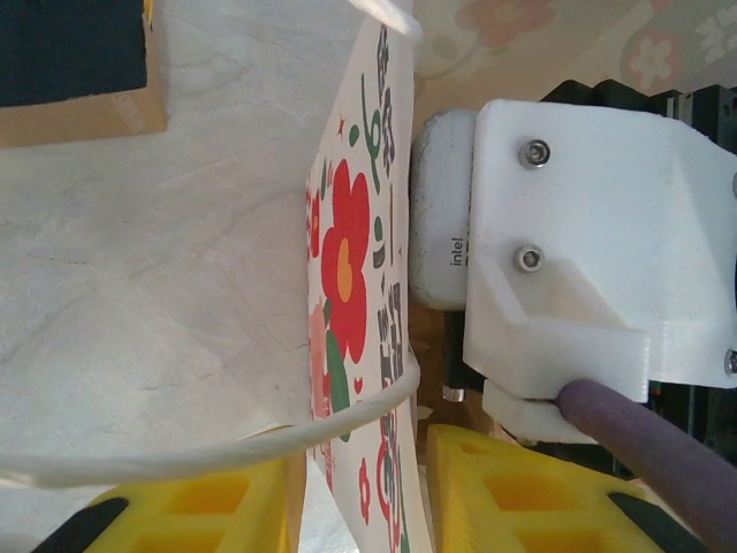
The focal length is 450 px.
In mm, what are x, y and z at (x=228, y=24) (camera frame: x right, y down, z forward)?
(-113, -214, 380)

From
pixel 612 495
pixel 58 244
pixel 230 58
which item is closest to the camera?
pixel 612 495

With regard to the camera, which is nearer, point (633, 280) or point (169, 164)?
point (633, 280)

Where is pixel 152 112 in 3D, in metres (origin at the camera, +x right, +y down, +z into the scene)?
(-0.151, -0.119, 0.323)

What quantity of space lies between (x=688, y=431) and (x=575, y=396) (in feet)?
0.164

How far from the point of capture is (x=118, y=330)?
1.047ft

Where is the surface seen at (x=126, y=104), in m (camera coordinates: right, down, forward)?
(-0.161, -0.119, 0.306)

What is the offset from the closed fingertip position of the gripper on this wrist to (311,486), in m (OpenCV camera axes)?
(-0.037, 0.115, 0.232)

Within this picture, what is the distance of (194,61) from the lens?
36.8cm

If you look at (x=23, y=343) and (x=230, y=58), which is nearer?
(x=23, y=343)

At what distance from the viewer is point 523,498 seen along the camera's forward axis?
71 mm

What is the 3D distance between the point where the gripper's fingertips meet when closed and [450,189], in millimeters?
56

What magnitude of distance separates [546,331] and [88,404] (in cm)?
32.4

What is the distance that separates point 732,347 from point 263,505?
0.343 feet

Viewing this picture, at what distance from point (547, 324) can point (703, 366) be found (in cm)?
4.2

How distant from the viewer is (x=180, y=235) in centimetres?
34.0

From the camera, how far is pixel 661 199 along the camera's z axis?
9.0cm

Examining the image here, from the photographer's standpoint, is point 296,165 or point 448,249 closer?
point 448,249

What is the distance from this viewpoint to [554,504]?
0.217 feet

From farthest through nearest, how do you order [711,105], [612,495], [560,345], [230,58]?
[230,58]
[711,105]
[560,345]
[612,495]

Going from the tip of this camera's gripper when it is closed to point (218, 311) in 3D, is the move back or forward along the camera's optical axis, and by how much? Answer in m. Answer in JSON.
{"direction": "forward", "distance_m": 0.242}

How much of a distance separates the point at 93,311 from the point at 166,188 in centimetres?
10.4

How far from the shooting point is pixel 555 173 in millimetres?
88

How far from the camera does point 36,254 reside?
0.318m

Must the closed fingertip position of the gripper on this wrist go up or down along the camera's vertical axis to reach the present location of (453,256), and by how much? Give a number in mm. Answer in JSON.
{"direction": "up", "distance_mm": 40}

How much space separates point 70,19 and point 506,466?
0.380 m

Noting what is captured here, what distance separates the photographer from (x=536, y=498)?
70 mm
